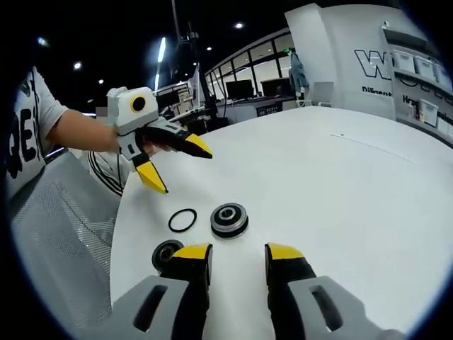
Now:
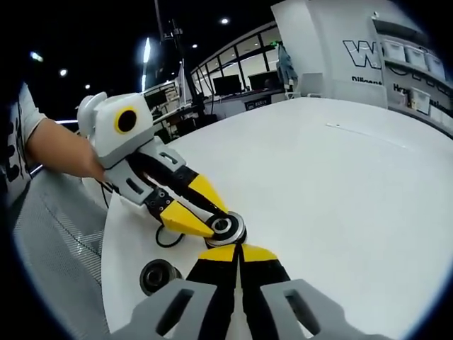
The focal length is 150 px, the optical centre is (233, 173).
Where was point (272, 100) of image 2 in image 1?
[283, 107]
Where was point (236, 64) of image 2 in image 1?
[249, 68]
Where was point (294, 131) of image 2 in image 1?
[301, 138]
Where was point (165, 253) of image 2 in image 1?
[177, 237]
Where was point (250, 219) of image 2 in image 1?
[255, 210]
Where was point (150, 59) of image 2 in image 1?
[164, 58]
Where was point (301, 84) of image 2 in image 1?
[313, 93]
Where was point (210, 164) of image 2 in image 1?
[222, 163]
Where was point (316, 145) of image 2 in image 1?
[319, 151]
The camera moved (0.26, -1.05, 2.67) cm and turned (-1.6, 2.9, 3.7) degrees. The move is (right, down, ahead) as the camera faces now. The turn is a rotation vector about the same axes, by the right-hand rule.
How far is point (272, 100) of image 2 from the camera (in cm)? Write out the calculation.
Match in image 1: (283, 107)
Lens distortion: too large to triangulate
Depth by eye ≈ 198.4 cm
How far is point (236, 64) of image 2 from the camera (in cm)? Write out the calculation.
Match in image 1: (249, 68)
Lens distortion: too large to triangulate
Depth by eye ≈ 332.1 cm
